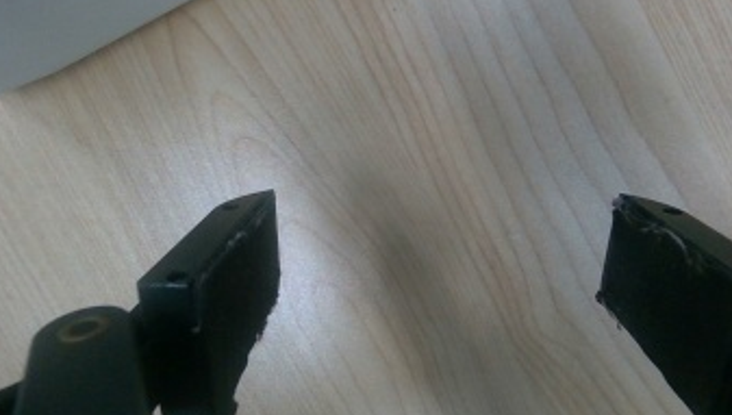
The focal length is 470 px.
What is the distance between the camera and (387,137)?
0.15m

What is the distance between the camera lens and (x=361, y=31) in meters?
0.14

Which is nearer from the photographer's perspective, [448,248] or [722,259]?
[722,259]

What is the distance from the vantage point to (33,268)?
0.503 feet

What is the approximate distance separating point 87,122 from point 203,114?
0.117 feet

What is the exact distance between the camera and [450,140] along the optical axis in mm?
146

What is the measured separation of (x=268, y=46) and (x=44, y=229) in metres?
0.09

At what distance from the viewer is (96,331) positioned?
0.215 ft

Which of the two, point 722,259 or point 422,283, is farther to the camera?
point 422,283

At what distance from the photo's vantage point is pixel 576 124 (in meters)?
0.14

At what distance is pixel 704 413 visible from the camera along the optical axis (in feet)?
0.23

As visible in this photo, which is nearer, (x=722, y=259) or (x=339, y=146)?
(x=722, y=259)

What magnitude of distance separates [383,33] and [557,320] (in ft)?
0.35

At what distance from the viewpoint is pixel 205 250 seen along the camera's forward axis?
7.4 centimetres

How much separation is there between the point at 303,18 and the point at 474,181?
7.3 centimetres

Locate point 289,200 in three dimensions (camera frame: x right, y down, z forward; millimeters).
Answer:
(-23, -2, 149)

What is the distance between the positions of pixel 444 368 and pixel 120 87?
0.13m

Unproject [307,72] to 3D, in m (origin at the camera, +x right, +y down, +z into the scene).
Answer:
(-0.018, -0.042, 0.147)

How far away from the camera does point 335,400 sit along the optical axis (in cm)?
15.3

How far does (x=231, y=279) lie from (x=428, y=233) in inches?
3.23

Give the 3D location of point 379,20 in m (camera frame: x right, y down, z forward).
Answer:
(0.004, -0.058, 0.145)
